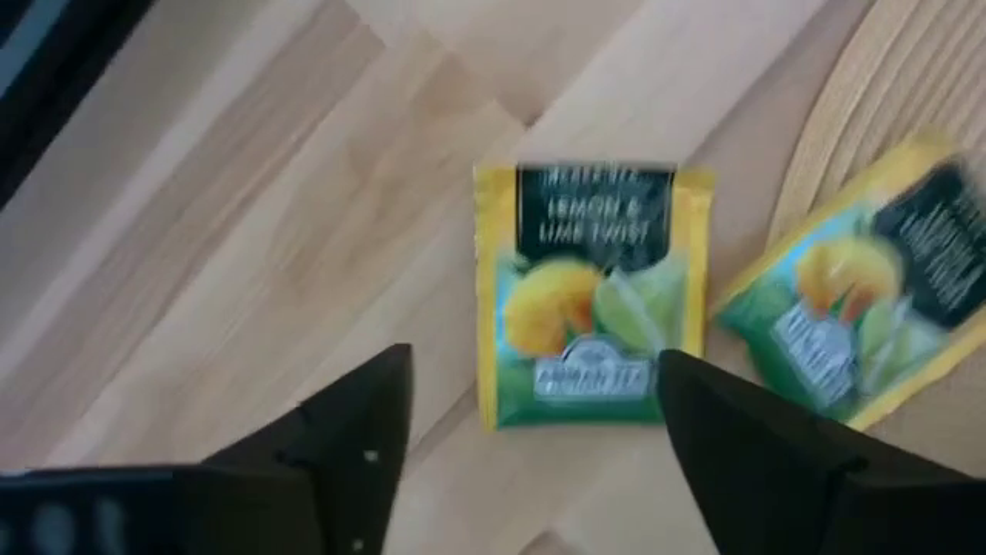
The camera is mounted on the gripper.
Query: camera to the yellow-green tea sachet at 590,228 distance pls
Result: 5.5 inches.
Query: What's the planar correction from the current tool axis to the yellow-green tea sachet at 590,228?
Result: It needs 0.6 inches right and 0.9 inches up.
